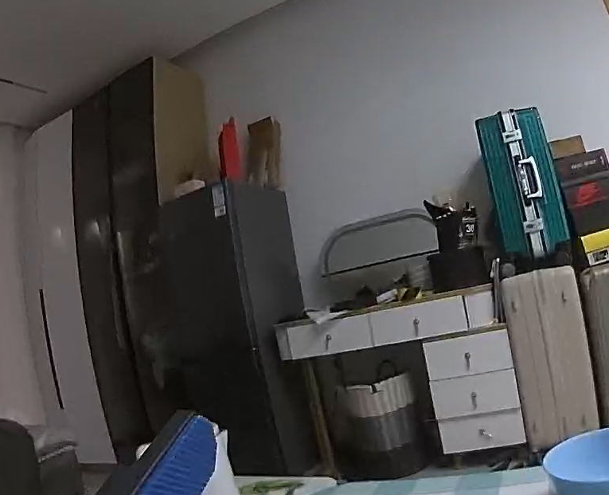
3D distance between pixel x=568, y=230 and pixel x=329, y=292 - 1.29 meters.
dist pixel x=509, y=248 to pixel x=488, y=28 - 1.28 meters.
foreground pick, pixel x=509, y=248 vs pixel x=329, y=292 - Pixel x=509, y=248.
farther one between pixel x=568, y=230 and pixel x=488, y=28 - Pixel x=488, y=28.
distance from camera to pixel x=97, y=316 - 2.81 meters.
